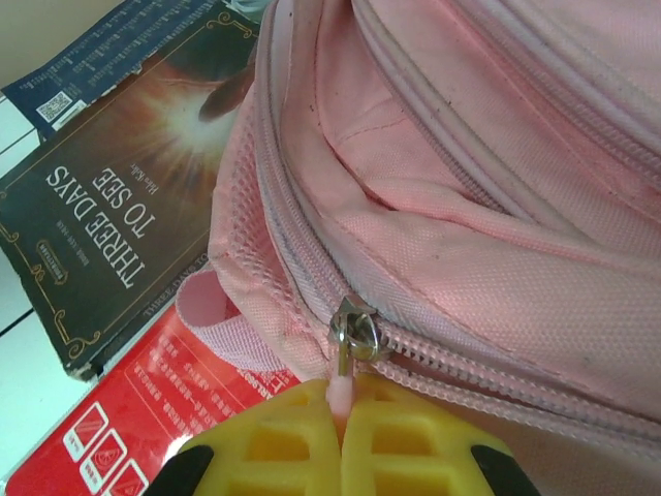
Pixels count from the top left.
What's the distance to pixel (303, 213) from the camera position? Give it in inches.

Its depth is about 4.6 in.

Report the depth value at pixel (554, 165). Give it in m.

About 0.118 m.

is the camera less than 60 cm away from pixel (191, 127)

Yes.

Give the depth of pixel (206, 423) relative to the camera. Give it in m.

I'd estimate 0.147 m.

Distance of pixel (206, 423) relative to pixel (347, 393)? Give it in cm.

About 9.0 cm.

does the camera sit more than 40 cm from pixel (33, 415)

No.

